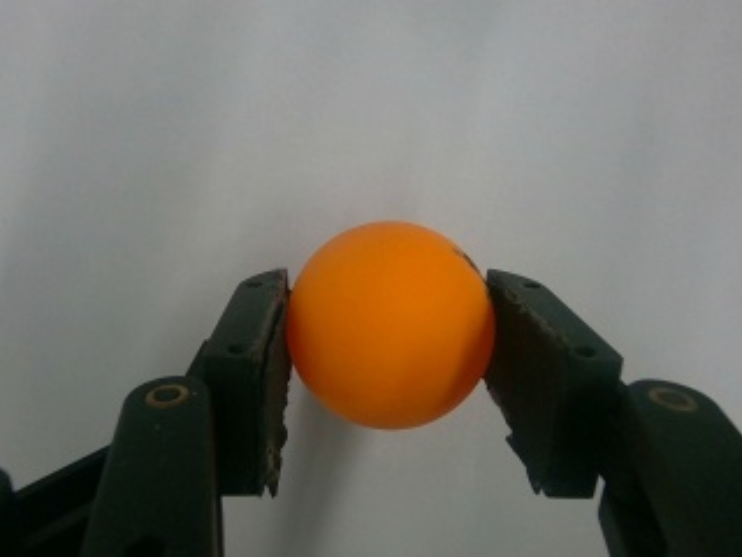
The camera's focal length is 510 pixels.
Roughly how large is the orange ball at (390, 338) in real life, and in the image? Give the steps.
True size ~ 3.5 cm
Endpoints: (390, 223), (390, 428)
Size in pixels = 428 - 223 = 205 px
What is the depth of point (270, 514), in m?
0.143
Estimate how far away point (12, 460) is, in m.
0.138
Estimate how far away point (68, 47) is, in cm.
14.1
